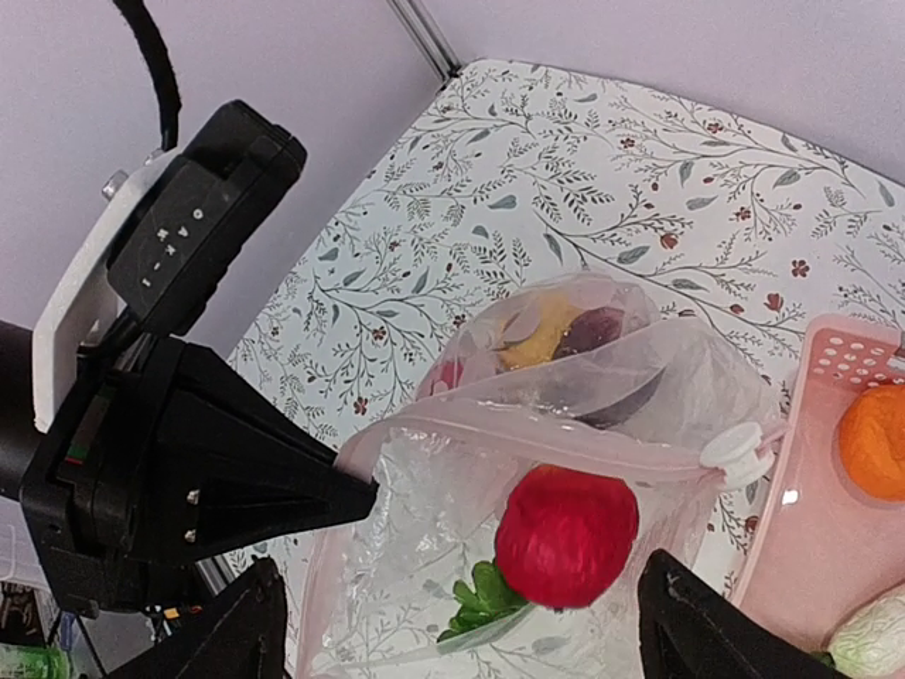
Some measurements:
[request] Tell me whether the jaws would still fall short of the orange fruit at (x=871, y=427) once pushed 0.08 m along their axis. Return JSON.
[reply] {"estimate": true}
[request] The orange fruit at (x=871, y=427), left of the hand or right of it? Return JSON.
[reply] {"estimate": "right"}
